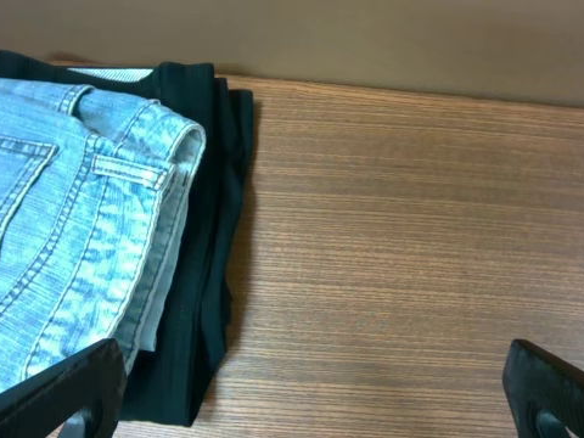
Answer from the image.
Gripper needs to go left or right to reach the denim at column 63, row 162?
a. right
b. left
b.
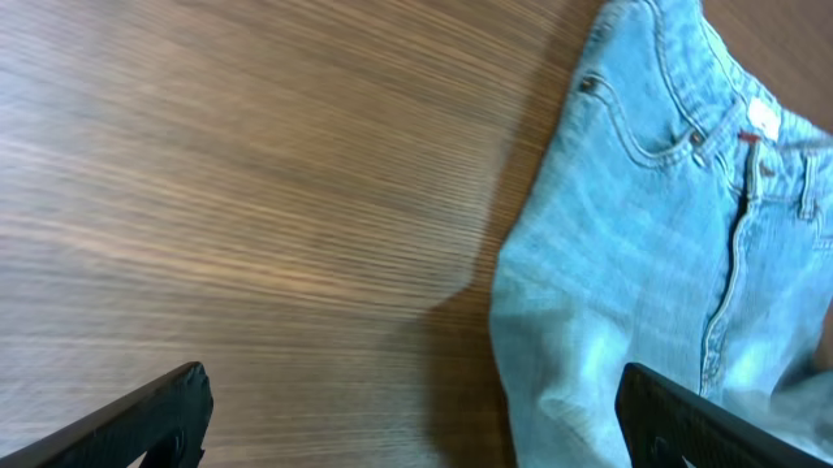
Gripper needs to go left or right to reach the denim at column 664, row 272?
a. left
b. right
b.
